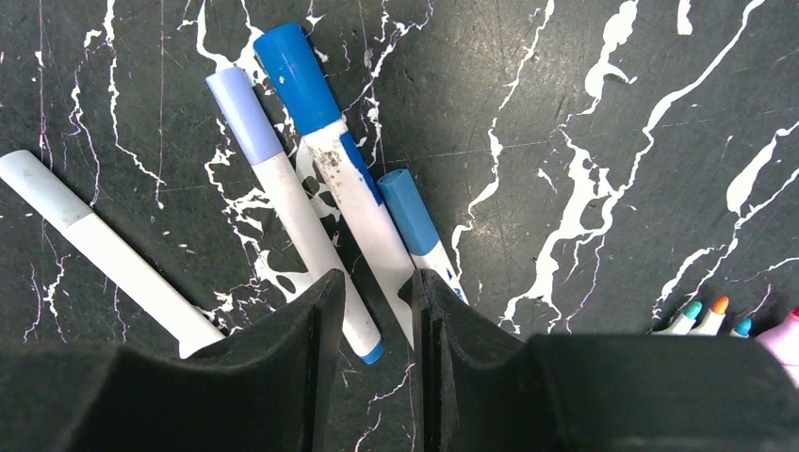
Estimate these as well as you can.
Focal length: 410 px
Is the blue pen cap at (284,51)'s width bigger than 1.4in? no
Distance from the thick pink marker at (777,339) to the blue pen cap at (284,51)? Somewhere around 215mm.
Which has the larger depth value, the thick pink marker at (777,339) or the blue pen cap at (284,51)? Looks like the thick pink marker.
